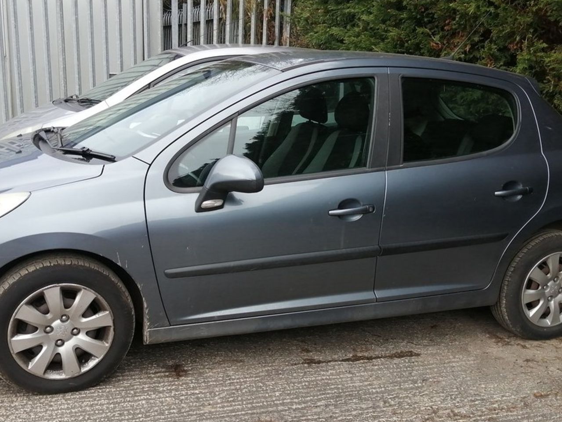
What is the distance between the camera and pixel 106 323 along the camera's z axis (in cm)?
339

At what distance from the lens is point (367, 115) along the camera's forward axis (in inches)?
152

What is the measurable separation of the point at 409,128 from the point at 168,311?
161cm

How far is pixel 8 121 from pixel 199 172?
13.9 feet

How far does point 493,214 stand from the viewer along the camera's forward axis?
4.06 meters

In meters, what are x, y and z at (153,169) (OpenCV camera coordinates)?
(-0.61, -0.20, 3.45)

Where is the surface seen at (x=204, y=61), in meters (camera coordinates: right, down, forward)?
(-0.70, -1.35, 6.63)

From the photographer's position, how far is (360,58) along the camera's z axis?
3.98m

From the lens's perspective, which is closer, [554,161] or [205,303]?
[205,303]

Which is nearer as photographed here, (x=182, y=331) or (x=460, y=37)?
(x=182, y=331)

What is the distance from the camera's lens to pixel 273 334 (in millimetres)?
4253

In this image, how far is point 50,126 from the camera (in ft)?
18.8

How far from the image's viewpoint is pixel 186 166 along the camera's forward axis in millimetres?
3500

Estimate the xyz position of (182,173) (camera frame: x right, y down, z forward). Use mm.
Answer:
(-474, -180, 3486)

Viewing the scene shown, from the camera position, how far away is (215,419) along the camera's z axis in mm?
3319

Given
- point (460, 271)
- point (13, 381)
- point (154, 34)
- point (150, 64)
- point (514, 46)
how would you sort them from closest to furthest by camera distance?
point (13, 381) < point (460, 271) < point (514, 46) < point (150, 64) < point (154, 34)

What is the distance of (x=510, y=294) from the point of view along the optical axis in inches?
167

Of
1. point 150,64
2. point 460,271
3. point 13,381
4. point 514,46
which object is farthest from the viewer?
point 150,64

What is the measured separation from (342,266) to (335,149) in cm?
61

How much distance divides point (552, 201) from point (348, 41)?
3349 millimetres

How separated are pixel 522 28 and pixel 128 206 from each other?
10.6ft

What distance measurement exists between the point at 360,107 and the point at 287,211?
73 cm
